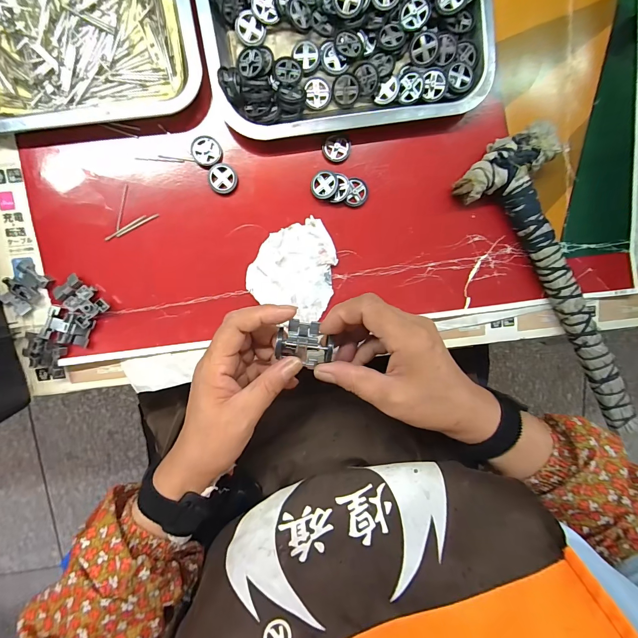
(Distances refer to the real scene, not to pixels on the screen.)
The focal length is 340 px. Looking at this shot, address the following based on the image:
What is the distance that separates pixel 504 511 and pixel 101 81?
1.563 feet

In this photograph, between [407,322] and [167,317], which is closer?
[407,322]

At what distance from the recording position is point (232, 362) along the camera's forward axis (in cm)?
27.3

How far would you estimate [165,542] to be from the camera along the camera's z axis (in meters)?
0.268

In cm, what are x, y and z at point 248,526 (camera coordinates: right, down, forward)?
(-5.2, 15.4, 25.1)

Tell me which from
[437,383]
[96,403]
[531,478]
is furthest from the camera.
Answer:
[96,403]

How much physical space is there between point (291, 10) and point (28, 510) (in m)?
1.508

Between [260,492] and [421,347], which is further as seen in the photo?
[260,492]

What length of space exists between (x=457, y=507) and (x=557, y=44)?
0.442 metres

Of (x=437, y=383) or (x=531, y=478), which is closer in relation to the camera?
(x=437, y=383)

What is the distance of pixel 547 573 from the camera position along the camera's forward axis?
7.52 inches

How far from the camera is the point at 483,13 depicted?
30.8 cm

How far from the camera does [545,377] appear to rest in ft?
3.629

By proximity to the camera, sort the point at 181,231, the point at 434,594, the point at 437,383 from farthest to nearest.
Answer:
the point at 181,231, the point at 437,383, the point at 434,594

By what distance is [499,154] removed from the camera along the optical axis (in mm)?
315

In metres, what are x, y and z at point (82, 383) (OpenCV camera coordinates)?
(-0.245, 0.067, 0.348)

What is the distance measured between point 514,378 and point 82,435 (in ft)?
4.559

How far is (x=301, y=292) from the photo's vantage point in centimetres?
34.7

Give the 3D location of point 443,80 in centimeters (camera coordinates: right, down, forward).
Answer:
(11.7, -22.4, 31.6)

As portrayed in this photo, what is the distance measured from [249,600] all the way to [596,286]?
0.439 metres

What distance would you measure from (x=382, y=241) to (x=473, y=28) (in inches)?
8.21

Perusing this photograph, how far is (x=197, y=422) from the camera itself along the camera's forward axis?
0.859 feet

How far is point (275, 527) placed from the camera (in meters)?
0.238
